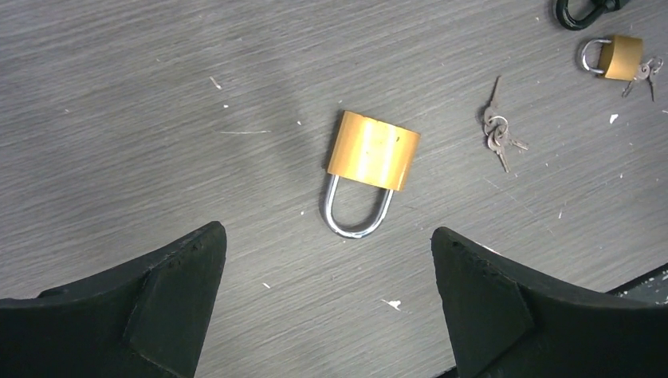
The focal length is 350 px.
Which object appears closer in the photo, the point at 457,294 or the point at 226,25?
the point at 457,294

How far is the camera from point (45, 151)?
23.4cm

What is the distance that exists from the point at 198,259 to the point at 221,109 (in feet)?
0.54

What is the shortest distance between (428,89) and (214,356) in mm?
291

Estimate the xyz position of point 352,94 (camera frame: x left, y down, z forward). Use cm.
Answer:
(-1.5, -7.5, 27.4)

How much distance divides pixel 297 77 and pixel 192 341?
0.663 feet

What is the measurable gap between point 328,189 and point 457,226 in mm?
133

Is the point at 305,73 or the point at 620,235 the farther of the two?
the point at 620,235

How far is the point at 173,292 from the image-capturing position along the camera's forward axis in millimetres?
99

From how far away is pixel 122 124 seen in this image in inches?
9.51

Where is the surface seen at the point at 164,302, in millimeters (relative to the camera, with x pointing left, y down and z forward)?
(47, 31, 94)

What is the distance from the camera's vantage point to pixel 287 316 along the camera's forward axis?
0.989 ft

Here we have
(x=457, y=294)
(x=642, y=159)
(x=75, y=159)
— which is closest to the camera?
(x=457, y=294)

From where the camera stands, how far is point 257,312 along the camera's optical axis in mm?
294

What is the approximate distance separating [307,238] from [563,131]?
261mm

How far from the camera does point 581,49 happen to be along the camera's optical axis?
311mm

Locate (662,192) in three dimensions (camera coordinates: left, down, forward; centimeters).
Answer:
(-35.4, 0.4, 36.9)

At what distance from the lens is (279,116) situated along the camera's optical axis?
0.27 meters

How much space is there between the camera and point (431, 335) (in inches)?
13.41

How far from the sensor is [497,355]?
8.9cm

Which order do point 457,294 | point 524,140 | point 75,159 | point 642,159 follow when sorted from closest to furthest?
point 457,294 < point 75,159 < point 524,140 < point 642,159

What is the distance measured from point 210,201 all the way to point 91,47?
130mm
